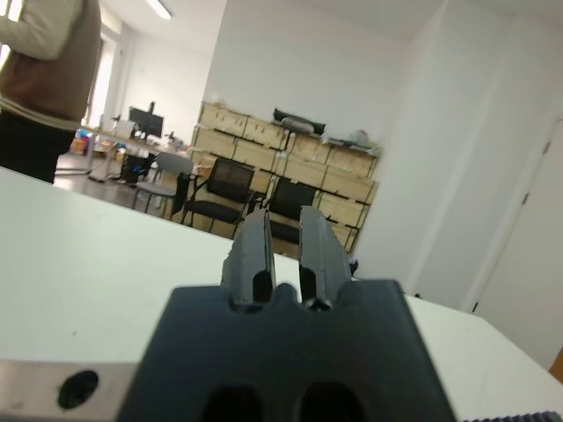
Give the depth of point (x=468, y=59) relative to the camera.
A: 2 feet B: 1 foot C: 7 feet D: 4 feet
C: 7 feet
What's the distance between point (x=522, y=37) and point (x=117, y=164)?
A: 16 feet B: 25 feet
A: 16 feet
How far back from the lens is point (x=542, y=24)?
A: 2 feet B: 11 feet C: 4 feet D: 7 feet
D: 7 feet
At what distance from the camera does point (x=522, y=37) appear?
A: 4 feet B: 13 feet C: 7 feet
C: 7 feet
